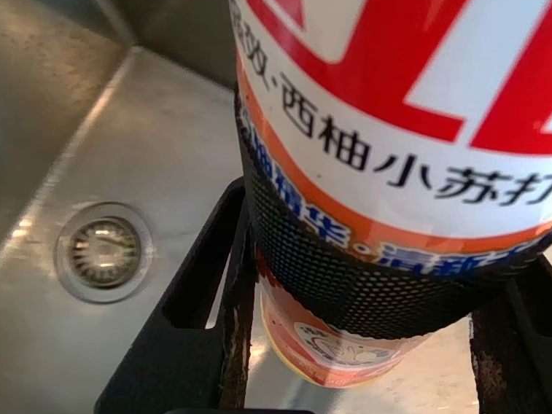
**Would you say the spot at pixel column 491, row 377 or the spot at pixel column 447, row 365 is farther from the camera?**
The spot at pixel column 447, row 365.

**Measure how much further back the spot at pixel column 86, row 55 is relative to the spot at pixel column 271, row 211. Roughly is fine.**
Approx. 489 mm.

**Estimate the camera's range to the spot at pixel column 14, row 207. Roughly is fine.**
Approx. 577 mm.

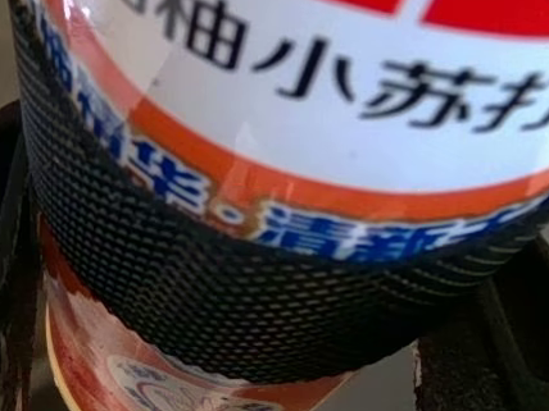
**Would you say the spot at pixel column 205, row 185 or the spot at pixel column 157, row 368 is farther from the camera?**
The spot at pixel column 157, row 368.

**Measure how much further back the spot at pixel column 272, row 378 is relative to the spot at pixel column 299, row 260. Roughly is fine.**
Approx. 22 mm.

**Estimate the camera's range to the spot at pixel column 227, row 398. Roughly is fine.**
Approx. 103 mm.

